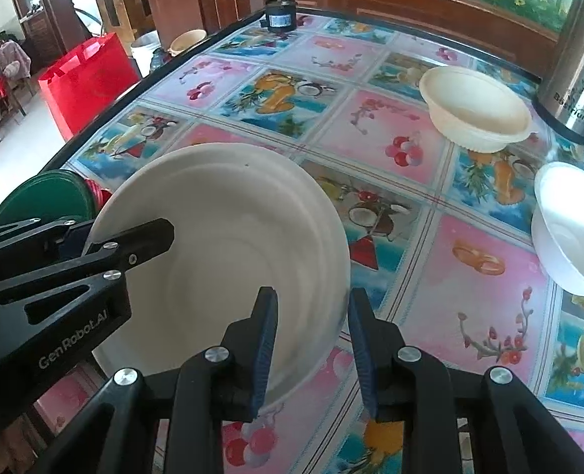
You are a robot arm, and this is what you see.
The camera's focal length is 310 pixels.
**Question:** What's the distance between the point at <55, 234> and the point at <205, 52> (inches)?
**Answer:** I'd say 18.4 inches.

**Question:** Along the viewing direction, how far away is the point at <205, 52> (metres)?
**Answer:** Somewhere near 0.463 metres.

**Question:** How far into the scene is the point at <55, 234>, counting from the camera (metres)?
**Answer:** 0.128 metres, roughly.

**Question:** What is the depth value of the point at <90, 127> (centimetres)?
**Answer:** Roughly 36.6 centimetres from the viewpoint.

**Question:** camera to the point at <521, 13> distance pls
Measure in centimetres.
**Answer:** The camera is 66.1 centimetres from the point at <521, 13>.

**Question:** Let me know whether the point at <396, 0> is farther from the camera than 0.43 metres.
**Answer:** yes

